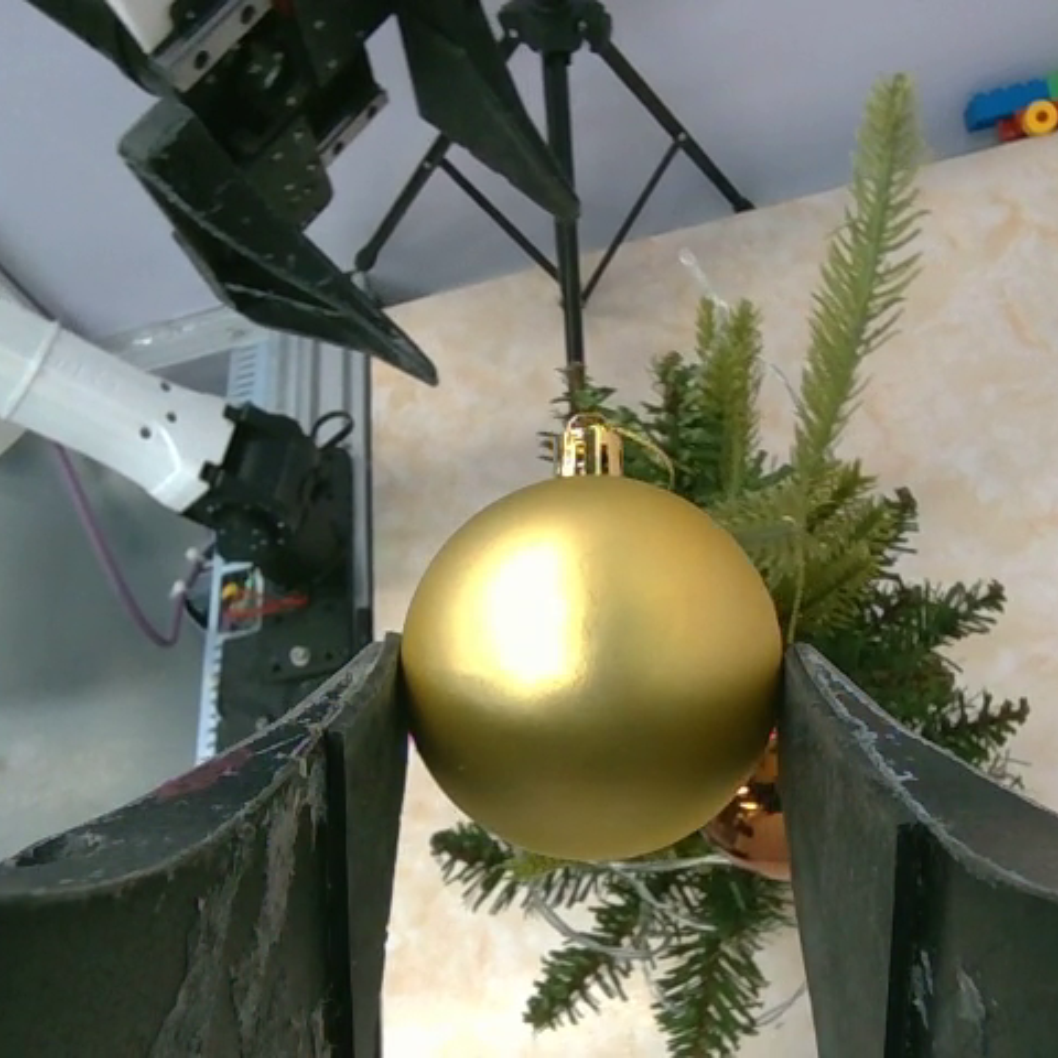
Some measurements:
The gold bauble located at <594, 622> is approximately 5.3 cm in width.
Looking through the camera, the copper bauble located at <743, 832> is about 22.6 cm away.
